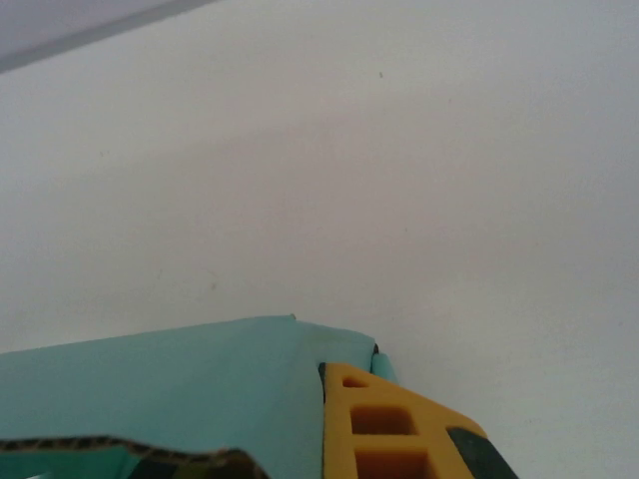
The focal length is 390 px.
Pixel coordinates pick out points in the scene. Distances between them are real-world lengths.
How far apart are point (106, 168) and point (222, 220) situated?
10.2cm

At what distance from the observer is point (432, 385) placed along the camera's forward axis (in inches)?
7.28

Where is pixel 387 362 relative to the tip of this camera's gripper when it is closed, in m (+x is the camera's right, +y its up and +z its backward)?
(0.032, -0.025, -0.098)

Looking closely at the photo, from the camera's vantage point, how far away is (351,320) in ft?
0.665

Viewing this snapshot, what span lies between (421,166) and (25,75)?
0.332 metres

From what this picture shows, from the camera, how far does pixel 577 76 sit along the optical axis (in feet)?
0.737

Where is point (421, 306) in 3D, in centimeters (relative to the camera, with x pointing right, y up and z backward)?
(5.1, -3.5, -19.8)

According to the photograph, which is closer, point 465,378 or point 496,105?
point 465,378

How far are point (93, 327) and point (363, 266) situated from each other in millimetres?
164

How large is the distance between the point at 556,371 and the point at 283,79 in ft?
0.769

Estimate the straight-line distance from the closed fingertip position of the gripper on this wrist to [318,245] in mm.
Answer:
131

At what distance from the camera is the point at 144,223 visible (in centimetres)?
24.8

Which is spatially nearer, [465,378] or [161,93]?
[465,378]

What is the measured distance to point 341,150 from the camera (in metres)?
0.238

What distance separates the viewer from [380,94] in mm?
247

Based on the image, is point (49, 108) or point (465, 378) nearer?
point (465, 378)

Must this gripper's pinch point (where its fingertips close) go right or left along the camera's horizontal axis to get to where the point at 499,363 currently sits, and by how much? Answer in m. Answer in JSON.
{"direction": "right", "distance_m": 0.083}

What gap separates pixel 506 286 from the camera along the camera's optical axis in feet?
0.635

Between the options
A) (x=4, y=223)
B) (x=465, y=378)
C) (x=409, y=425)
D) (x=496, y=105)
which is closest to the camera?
(x=409, y=425)

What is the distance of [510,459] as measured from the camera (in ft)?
0.555

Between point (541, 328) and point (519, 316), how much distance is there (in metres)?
0.011

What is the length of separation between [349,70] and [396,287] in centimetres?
14.9

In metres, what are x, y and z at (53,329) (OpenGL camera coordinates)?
(-0.163, -0.055, -0.235)

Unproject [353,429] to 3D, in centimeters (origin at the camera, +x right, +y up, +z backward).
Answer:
(0.6, -3.6, -7.3)

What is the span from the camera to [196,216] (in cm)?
24.2

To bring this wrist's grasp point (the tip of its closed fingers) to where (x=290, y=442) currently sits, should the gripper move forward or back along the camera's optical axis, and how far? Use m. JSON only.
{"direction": "back", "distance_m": 0.033}

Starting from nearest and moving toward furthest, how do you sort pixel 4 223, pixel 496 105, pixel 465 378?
pixel 465 378 < pixel 496 105 < pixel 4 223
